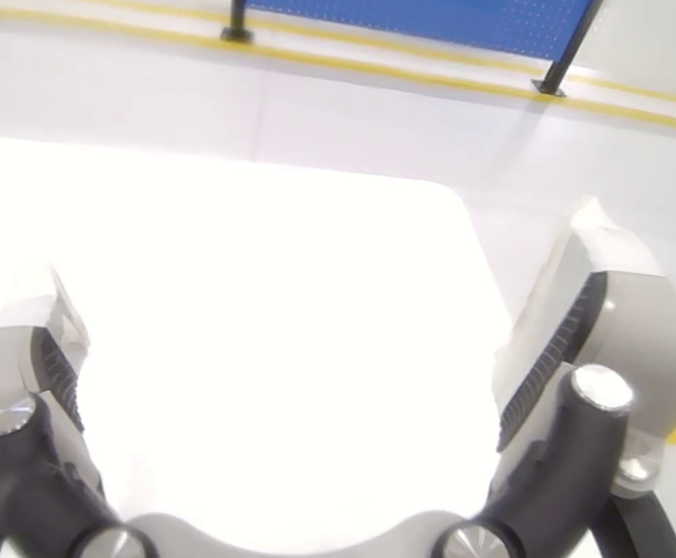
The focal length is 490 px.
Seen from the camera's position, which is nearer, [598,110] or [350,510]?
[350,510]

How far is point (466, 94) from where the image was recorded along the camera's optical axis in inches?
79.04

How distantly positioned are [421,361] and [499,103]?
6.395 feet

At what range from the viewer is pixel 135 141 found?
145.0 cm

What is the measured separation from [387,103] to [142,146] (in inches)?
36.62

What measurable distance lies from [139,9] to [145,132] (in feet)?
2.653

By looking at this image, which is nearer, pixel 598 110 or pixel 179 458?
pixel 179 458

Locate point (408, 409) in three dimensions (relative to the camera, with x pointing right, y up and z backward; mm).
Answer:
(44, -82, -316)

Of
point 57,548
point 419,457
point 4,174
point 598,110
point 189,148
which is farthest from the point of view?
point 598,110

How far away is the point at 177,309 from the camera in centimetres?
33.4

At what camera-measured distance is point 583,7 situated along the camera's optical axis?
1926mm

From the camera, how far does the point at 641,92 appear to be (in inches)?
87.98

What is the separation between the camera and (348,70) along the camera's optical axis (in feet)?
6.395

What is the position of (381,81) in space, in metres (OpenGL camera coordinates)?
(0.178, 0.809, -1.945)

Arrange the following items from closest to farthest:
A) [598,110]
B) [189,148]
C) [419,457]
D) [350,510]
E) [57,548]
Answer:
[57,548] → [350,510] → [419,457] → [189,148] → [598,110]

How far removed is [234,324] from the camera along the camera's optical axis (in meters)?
0.333

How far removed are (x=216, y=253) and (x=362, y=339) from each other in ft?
0.425

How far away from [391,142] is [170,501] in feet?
5.194

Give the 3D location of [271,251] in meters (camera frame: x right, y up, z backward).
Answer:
(-0.053, 0.022, -0.384)

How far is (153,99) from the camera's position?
158.9 centimetres

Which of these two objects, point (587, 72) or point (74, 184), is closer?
point (74, 184)

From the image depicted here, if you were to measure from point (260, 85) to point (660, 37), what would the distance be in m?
1.737

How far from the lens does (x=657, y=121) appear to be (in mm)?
2177
